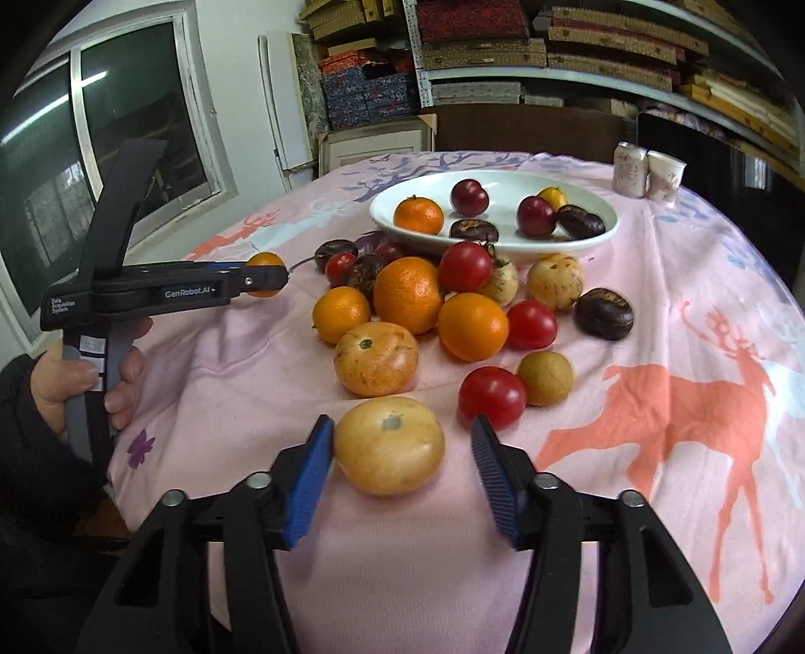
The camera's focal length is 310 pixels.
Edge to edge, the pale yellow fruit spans 1.6 in.
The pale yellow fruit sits 4.1 in from the camera.
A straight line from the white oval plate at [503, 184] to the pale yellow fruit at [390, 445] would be 15.0 in long.
